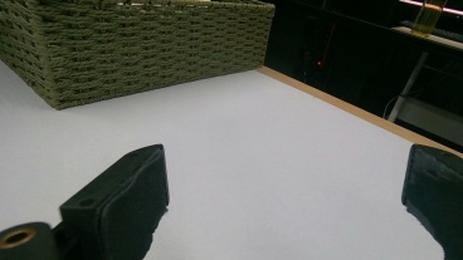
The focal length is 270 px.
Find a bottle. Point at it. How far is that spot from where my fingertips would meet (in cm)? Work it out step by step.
Where the fingertips would meet: at (284, 154), depth ≈ 11.2 cm
Bottle: at (430, 9), depth ≈ 108.7 cm
Forward = object depth − fingertip depth = 108.7 − 11.2 = 97.5 cm
Right of the fingertips ≈ 66.6 cm
Down from the fingertips ≈ -52.3 cm
Total distance = √(forward² + right² + down²) = √(97.5² + 66.6² + (-52.3)²) = 129.1 cm
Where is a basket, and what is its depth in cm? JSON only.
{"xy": [133, 44], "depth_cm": 33.4}
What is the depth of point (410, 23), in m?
1.354
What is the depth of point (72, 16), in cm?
26.9
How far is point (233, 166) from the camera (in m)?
0.280
